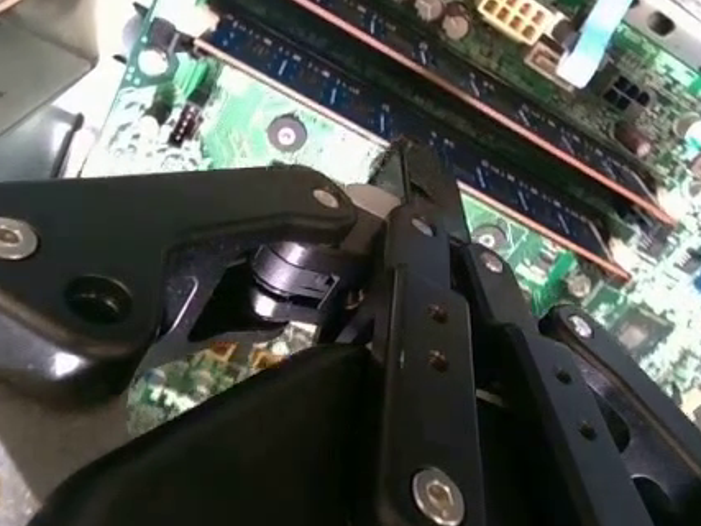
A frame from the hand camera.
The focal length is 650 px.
> Estimate the camera's range to pixel [476, 344]. (in m) Number only.
0.106
> From this vantage point, how far off is pixel [554, 372]? (in m) Number only.
0.091
> Pixel [460, 322]: more than 0.07 m from the lens or not?
Yes.
> what is distance between pixel [554, 372] and pixel [460, 322]
(in m) Number only.
0.015
> Camera-wise, pixel [554, 378] or pixel [50, 493], which is closer?
pixel [50, 493]
> Compare the depth of pixel [112, 46] and pixel [345, 451]. Which is farther?
pixel [112, 46]
> Estimate, in the real 3D scene, the distance from pixel [112, 46] to pixel [476, 344]. (in m) Number only.
0.150
